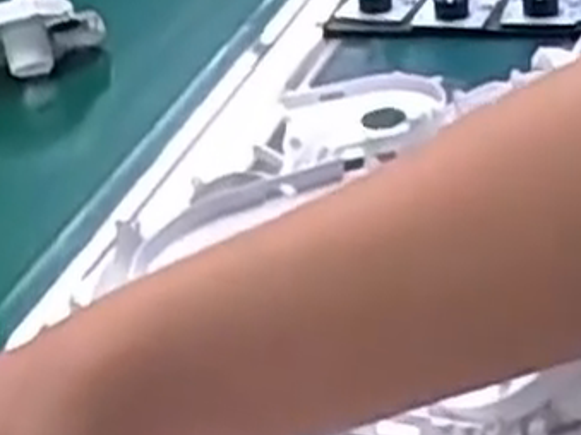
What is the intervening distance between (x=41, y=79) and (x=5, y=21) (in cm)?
4.2

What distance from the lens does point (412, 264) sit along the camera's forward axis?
307 mm

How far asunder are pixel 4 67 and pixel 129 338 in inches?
21.14

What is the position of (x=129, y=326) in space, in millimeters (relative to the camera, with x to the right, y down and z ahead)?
(-35, 24, 292)

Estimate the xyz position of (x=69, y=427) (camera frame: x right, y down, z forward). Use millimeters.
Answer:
(-47, 44, 287)

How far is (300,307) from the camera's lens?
0.303 m

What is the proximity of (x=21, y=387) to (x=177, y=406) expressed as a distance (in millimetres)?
35

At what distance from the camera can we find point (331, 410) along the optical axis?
31.8cm

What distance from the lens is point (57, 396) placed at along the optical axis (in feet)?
0.942

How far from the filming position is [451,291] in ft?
1.026

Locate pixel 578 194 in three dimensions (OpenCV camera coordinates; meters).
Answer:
(0.067, -0.005, 0.308)

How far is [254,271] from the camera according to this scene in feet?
0.972

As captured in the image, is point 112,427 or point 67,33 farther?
point 67,33

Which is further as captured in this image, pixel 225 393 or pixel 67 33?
pixel 67 33

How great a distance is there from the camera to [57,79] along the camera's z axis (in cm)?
80.2

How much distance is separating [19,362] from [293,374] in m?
0.062

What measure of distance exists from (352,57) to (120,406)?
0.509m

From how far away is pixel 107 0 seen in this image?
143.5 centimetres

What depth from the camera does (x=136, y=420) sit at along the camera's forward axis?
0.969 ft

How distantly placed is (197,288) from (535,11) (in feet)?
1.651
